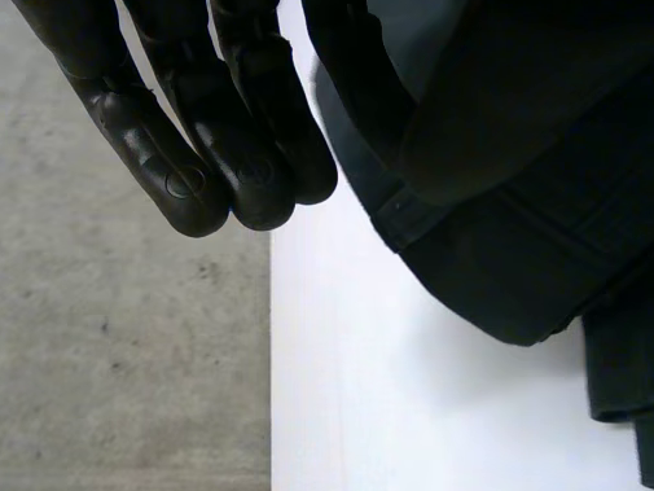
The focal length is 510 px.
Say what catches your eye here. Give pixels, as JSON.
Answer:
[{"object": "garment", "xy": [536, 264]}]

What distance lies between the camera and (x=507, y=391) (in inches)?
8.20

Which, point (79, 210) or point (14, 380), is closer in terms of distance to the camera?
point (14, 380)

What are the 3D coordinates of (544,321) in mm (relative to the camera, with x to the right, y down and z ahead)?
(68, 24, 160)

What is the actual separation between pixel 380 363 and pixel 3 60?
58.2 cm

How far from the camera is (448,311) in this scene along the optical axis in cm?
25.3

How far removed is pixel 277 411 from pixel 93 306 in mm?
209

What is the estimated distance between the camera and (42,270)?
496 millimetres

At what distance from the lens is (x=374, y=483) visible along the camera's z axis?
0.293 m

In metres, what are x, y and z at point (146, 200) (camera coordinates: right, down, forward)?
(-0.206, -0.052, 0.577)

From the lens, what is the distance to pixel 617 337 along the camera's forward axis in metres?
0.151

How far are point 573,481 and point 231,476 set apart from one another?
1.225ft

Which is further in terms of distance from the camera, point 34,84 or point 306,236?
point 34,84

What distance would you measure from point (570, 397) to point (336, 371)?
0.208 meters

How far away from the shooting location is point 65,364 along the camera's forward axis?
1.523 feet

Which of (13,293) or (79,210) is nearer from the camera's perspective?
(13,293)

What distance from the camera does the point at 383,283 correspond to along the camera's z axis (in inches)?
12.59

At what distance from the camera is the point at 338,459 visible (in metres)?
0.343
